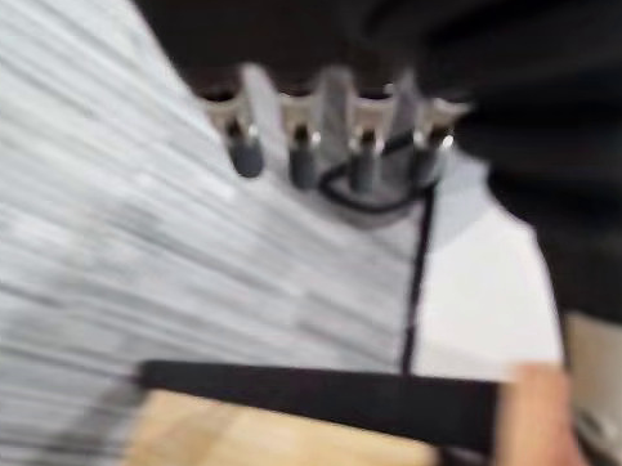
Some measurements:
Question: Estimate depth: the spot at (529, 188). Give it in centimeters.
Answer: That's 6.0cm.

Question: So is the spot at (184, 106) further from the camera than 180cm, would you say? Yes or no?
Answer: No.

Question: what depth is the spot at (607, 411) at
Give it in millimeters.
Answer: Depth: 72mm.

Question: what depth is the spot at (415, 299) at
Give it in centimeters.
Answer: It's about 98.9cm away.

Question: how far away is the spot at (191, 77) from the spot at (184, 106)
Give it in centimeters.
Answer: Around 70.2cm, point to point.

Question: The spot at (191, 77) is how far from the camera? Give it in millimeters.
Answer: The depth is 99mm.

